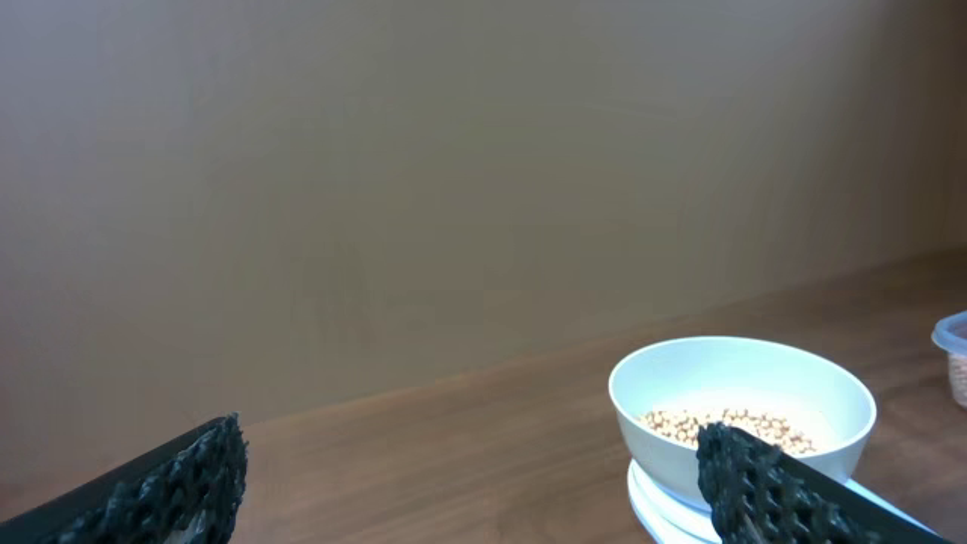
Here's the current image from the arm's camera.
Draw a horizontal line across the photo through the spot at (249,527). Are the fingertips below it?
no

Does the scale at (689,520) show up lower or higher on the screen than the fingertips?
lower

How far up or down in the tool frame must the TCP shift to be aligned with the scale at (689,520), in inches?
8.5 in down

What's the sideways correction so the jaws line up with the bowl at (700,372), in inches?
7.4 in to the right

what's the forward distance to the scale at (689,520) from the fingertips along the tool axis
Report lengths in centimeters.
14.7 cm

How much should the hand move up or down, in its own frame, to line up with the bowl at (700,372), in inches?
7.6 in down

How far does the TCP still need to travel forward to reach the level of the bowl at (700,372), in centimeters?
27.4 cm

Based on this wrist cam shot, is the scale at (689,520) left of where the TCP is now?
no

